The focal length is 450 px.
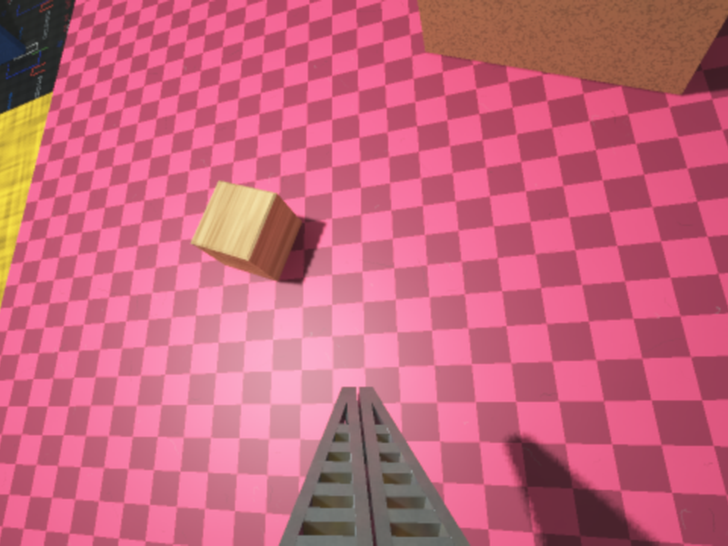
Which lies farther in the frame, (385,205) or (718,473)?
(385,205)

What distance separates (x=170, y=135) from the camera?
29.4 centimetres

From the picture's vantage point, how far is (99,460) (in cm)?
23.2

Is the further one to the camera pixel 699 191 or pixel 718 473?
pixel 699 191

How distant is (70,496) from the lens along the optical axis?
0.752 feet

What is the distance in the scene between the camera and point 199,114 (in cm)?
29.4

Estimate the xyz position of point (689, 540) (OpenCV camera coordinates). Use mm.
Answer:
(112, 93, 170)

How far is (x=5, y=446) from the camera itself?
0.816ft

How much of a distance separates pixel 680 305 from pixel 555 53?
0.127 meters

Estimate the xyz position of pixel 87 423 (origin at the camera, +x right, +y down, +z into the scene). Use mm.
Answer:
(-157, 85, 241)

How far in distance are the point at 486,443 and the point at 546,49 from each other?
185 millimetres

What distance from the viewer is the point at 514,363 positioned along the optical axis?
0.201m

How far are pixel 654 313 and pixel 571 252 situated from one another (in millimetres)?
39

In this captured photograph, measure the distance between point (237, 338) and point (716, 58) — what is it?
26.3 centimetres

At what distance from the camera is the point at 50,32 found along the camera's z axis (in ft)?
4.991

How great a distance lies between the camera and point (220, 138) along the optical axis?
28.2 cm
